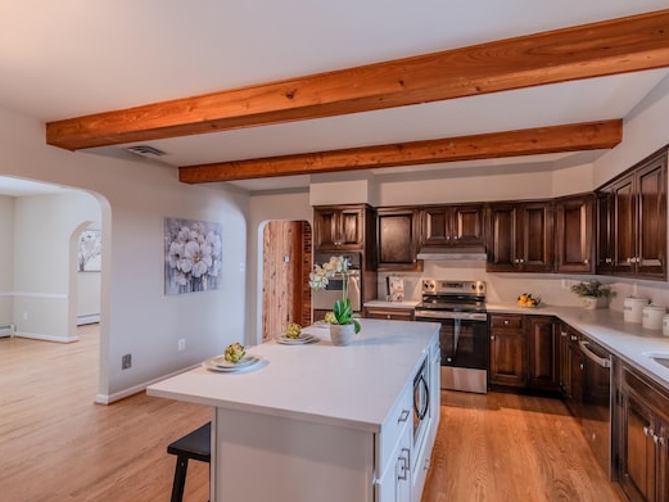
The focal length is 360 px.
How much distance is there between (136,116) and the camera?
108 inches

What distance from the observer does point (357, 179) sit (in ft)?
14.5

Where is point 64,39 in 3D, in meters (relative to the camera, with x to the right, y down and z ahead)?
(-1.36, -1.07, 1.91)

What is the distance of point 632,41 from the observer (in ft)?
5.18

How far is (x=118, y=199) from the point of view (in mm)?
3717

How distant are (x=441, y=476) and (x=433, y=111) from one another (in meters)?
2.58

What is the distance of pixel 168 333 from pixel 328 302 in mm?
1884

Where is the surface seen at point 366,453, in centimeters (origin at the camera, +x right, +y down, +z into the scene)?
(11, 68, 118)

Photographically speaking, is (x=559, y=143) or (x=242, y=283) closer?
(x=559, y=143)

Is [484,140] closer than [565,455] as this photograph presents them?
No

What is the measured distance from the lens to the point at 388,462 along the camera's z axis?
4.18 ft

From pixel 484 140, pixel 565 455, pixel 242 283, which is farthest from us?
pixel 242 283

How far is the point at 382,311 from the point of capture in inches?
164

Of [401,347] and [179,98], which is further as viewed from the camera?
[179,98]

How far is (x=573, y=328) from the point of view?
2941mm

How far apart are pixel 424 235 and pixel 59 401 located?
4.24 metres

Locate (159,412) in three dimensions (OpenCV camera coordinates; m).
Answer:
(-1.60, 1.50, 3.35)

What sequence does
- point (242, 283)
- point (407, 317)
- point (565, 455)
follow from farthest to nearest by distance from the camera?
point (242, 283) > point (407, 317) > point (565, 455)

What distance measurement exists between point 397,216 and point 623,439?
3102 mm

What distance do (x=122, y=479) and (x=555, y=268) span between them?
14.0 ft

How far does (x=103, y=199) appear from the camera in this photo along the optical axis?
363 cm

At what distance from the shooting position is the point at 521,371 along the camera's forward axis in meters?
3.66

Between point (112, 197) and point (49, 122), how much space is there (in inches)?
30.8
